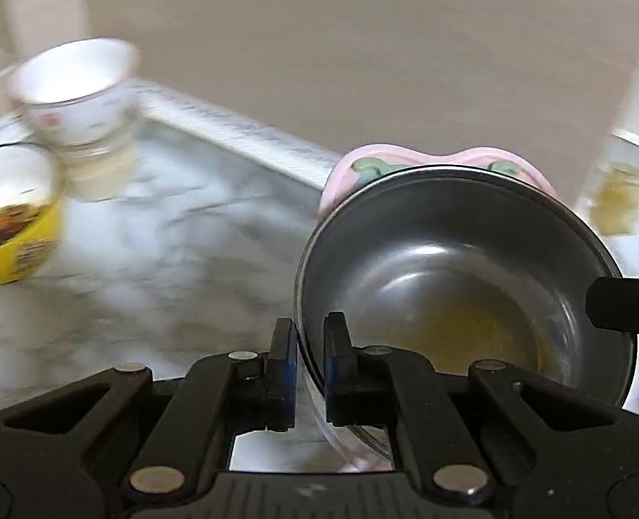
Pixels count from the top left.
<question>What is the distance between the camera and the point at <461, 289> in mm? Reply in plain English.</question>
<answer>About 197mm.</answer>
<question>is point <504, 61> further away than 400mm from cam</question>
<answer>no</answer>
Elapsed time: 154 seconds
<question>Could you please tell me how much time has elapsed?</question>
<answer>154 seconds</answer>
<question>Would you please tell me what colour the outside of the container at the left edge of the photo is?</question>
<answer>Mostly yellow</answer>
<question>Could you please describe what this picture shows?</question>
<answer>A black two-fingered gripper is at the rim of a round metal pot on a marble-patterned surface, with a white cup and a yellow container off to the left.</answer>
<question>Tell me the distance from the viewpoint to the counter at <150, 255>. [mm] Reply in plain English.</question>
<answer>Roughly 415mm.</answer>
<question>quick q: the white flowered bowl at <78, 99> farther from cam than point <526, 212>?</question>
<answer>yes</answer>
